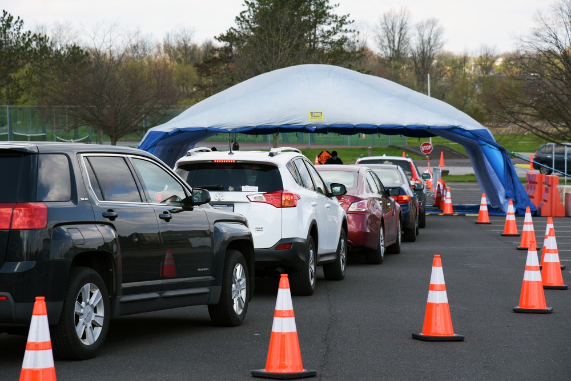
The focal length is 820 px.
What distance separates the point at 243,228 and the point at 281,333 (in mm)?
2783

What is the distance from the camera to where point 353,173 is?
14.0 m

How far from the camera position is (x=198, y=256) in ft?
24.9

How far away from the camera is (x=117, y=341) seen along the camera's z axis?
732 centimetres

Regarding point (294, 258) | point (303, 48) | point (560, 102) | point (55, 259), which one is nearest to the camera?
point (55, 259)

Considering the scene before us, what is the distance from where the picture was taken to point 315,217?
10.3 m

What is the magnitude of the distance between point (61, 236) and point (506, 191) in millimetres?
20965

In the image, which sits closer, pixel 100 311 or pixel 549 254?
pixel 100 311

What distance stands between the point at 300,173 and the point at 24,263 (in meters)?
5.02

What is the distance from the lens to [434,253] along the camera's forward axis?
15445 mm

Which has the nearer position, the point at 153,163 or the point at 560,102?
the point at 153,163

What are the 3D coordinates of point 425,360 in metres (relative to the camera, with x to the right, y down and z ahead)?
(1.13, 1.36, 6.57)

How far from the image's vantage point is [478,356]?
6723mm

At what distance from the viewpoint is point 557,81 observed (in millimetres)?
33906

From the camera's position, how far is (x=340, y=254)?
458 inches

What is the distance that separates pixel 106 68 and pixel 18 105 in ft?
34.5

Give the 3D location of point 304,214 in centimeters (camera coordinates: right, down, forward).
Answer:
(23, 29, 974)

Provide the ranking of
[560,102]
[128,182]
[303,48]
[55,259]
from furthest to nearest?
[303,48], [560,102], [128,182], [55,259]

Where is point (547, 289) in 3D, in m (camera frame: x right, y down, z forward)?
(3.46, 1.31, 10.78)

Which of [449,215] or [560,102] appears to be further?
[560,102]

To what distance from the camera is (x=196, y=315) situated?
8.89 m

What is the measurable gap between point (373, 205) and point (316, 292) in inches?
127

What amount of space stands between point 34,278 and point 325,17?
5325 cm
